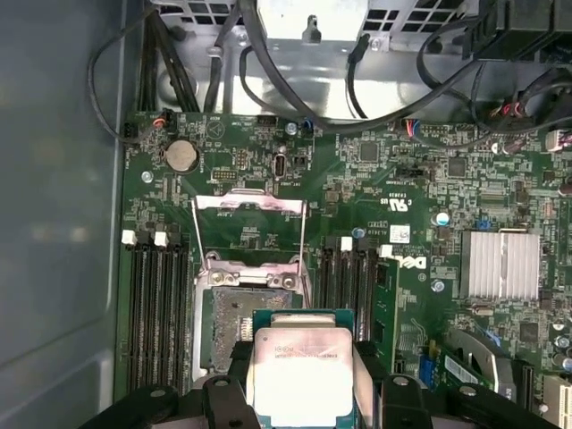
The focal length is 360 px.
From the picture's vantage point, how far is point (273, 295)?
227mm

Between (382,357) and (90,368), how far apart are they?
0.176m

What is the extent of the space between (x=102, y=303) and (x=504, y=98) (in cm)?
29.6

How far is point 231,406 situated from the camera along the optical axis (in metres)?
0.095

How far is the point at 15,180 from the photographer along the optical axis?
147 millimetres

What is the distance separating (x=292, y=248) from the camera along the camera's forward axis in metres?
0.233

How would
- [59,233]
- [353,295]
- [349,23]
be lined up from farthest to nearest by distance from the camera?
[353,295] > [59,233] > [349,23]

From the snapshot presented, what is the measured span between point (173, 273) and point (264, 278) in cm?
6.0

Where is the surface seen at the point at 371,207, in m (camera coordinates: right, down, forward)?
(0.057, -0.007, 0.233)

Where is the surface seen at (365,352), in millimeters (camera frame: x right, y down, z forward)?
(33, 54, 142)

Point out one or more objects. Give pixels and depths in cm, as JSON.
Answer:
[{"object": "cpu cover", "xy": [271, 204], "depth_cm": 22.9}, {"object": "finned heatsink", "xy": [501, 264], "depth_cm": 21.8}]

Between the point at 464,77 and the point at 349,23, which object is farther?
the point at 464,77

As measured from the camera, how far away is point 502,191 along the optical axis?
0.757 ft

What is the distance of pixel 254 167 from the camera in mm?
235

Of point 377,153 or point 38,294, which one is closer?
point 38,294

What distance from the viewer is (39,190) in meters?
0.162

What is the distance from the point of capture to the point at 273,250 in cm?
23.4
